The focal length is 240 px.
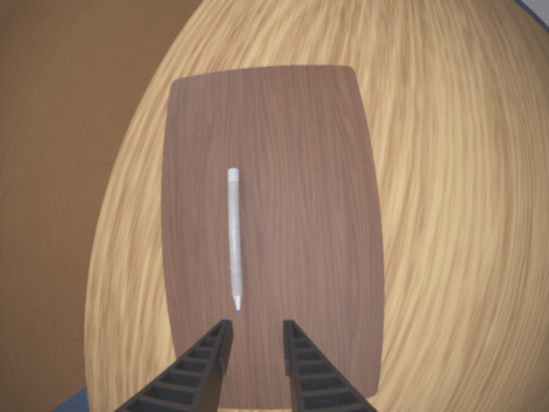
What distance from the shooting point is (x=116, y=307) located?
0.651 feet

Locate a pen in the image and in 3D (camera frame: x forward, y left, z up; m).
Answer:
(234, 237), at (0.195, 0.033, -0.026)

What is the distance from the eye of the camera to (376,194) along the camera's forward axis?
0.206 meters

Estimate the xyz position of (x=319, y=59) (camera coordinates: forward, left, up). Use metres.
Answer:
(0.226, -0.050, 0.162)

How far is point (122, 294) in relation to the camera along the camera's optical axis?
20.0 cm

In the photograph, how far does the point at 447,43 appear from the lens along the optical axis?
0.232 meters

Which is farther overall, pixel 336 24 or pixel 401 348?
pixel 336 24

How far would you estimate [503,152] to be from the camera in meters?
0.209

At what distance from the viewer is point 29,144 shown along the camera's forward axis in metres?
0.298

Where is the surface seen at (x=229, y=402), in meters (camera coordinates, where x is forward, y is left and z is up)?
(0.183, 0.046, -0.202)

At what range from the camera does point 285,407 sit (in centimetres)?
18.1

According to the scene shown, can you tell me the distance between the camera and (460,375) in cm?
17.7

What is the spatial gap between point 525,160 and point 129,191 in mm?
524

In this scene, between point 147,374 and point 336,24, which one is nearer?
point 147,374

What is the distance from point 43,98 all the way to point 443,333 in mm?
771

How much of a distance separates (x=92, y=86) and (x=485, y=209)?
31.57 inches

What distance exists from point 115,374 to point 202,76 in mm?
360

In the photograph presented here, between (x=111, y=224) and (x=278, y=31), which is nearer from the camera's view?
(x=111, y=224)
